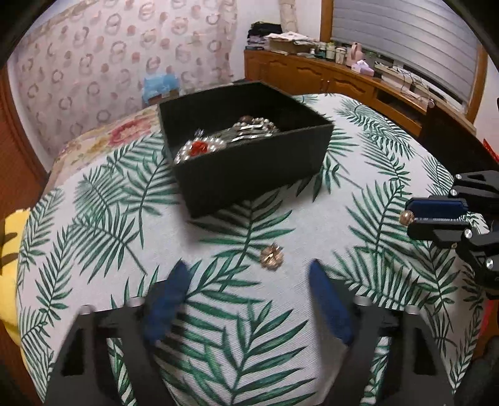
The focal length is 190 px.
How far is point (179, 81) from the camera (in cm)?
152.5
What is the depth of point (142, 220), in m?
0.146
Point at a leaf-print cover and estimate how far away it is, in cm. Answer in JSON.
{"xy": [248, 339], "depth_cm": 9.6}
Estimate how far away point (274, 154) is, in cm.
13.0
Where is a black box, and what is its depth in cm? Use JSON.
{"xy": [214, 181], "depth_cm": 12.4}
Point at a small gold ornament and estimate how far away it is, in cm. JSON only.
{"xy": [271, 255], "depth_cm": 12.7}
